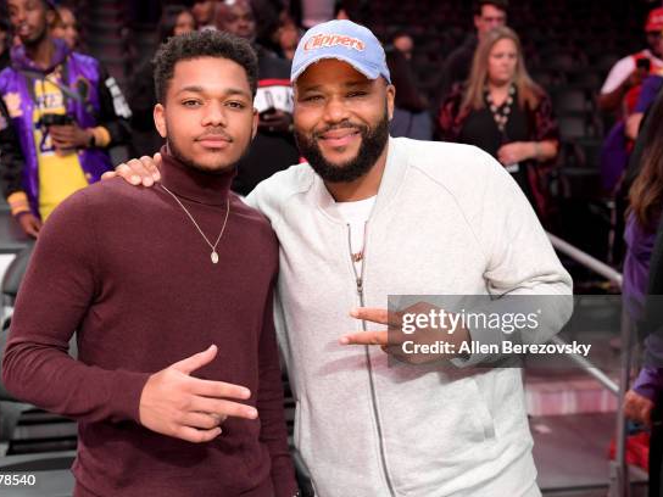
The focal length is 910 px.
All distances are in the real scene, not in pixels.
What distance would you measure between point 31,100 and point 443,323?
2620 millimetres

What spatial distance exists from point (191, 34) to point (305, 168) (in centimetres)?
40

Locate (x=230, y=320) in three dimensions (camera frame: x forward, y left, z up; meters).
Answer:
(1.73, 0.19, -0.14)

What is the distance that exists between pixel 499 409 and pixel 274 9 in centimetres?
315

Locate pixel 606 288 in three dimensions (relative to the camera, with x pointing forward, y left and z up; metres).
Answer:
(5.34, -1.60, -0.23)

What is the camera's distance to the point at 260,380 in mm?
1908

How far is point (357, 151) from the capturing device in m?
1.83

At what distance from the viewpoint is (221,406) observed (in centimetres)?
151

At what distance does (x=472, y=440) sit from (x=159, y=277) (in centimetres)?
69

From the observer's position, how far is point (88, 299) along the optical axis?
162cm

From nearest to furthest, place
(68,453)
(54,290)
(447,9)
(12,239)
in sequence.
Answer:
(54,290) < (68,453) < (12,239) < (447,9)

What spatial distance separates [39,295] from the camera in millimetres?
1579

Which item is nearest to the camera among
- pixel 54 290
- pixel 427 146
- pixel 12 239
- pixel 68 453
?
pixel 54 290

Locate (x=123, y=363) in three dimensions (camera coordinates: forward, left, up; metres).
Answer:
(1.65, 0.38, -0.21)

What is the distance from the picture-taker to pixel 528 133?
14.1 ft

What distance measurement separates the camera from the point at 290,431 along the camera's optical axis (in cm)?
323

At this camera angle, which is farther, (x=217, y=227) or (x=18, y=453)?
(x=18, y=453)

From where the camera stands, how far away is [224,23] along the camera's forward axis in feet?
13.1

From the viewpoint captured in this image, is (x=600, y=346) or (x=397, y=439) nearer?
(x=397, y=439)

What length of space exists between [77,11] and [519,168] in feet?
23.1

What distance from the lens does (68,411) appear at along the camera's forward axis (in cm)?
154

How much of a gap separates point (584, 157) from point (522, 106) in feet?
12.0

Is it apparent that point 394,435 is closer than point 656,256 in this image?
Yes
